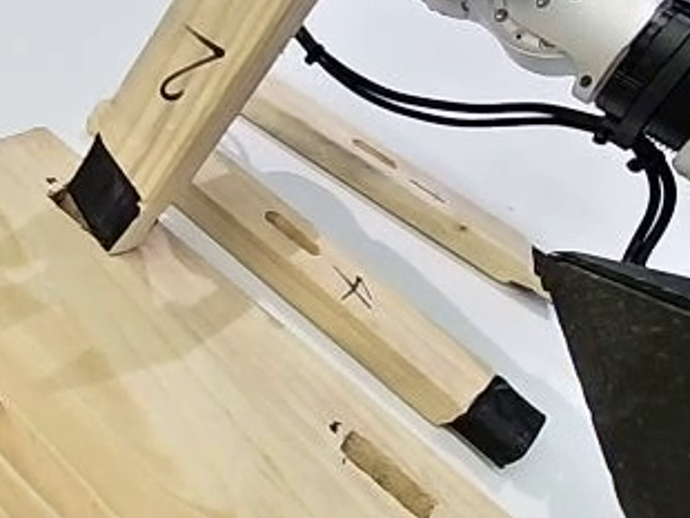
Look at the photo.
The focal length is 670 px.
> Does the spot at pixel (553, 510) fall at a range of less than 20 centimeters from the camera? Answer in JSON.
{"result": false}
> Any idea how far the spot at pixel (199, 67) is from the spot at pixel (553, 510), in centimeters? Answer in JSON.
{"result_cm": 23.0}
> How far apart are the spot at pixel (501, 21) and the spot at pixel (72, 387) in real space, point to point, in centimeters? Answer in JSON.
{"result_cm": 24.6}
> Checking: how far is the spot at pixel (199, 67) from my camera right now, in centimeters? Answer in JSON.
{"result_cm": 21.2}
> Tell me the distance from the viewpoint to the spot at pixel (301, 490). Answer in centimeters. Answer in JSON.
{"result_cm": 21.1}
